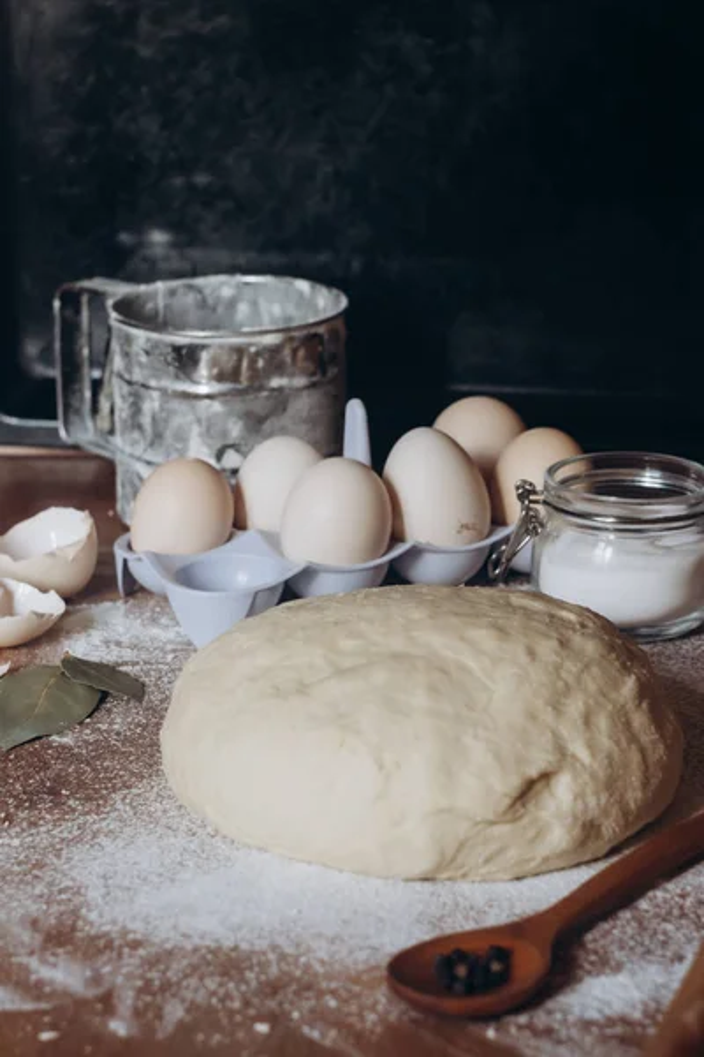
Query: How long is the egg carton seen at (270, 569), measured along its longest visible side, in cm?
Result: 18.3
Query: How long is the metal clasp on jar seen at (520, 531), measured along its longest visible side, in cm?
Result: 4.8
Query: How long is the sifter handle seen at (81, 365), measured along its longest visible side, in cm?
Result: 8.8
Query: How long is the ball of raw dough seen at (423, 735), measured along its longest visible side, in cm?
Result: 19.8
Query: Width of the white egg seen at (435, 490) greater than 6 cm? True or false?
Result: false
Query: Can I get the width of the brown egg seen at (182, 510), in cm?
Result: 4.5
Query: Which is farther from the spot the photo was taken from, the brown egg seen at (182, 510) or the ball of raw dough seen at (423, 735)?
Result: brown egg
